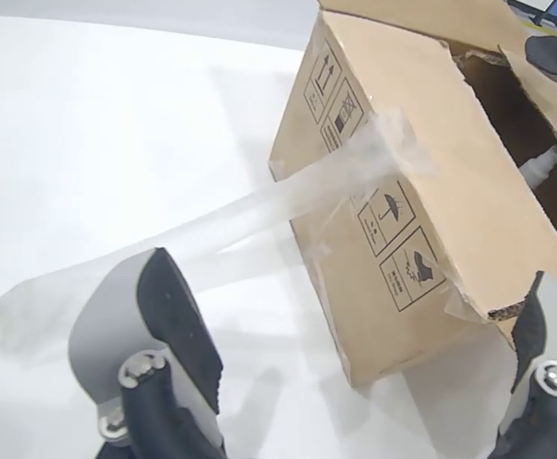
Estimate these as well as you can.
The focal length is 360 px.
* **farther item, the white plastic bottle located at column 540, row 165 vs the spot at pixel column 353, row 324:** The white plastic bottle located at column 540, row 165.
* **nearer of the spot at pixel column 221, row 78 and the spot at pixel column 92, row 200:** The spot at pixel column 92, row 200.
* **Euclidean the white plastic bottle located at column 540, row 165–the spot at pixel column 500, row 179:** 14.4 cm.
* **camera range to the spot at pixel column 369, row 366:** 24.7 cm.
